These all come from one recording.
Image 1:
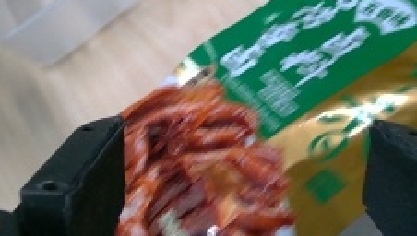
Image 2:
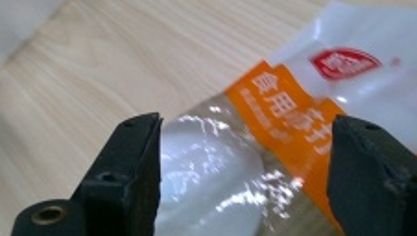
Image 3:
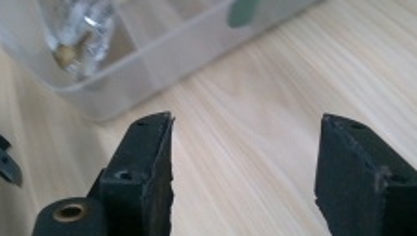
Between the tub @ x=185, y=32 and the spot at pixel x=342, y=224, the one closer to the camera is the spot at pixel x=342, y=224.
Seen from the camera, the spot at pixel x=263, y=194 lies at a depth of 0.23 meters.
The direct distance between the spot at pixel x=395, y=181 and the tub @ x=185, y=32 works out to 0.20 meters.
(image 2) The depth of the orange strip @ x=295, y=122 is 0.19 meters.
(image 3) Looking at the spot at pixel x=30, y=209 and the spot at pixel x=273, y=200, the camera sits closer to the spot at pixel x=273, y=200.
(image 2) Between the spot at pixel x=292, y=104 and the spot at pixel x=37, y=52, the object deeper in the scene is the spot at pixel x=37, y=52.
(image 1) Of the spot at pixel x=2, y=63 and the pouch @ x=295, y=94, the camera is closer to the pouch @ x=295, y=94.
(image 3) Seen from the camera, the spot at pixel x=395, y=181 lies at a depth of 0.07 meters.
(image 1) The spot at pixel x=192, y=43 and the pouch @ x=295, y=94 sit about 0.10 meters from each other.
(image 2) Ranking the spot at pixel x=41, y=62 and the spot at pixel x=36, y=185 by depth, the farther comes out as the spot at pixel x=41, y=62.
